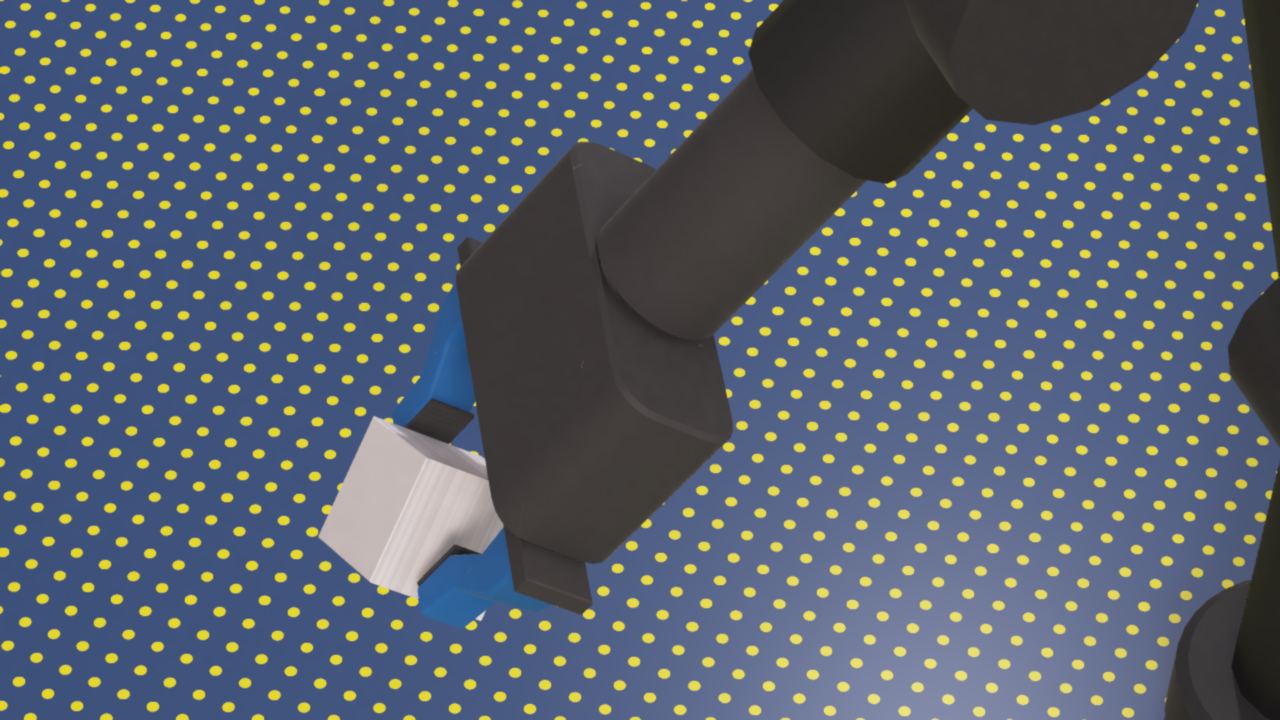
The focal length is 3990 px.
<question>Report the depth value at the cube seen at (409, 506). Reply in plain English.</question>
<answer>1.08 meters, roughly.</answer>
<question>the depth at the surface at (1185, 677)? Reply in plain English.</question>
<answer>Close to 1.36 meters.</answer>
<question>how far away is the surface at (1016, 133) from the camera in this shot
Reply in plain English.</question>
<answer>About 1.58 meters from the camera.</answer>
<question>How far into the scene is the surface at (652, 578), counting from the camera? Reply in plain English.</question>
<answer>The surface at (652, 578) sits about 1.42 meters away.</answer>
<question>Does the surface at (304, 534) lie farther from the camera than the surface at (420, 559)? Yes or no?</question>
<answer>Yes.</answer>
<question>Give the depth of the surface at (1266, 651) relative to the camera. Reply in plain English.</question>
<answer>About 1.33 meters.</answer>
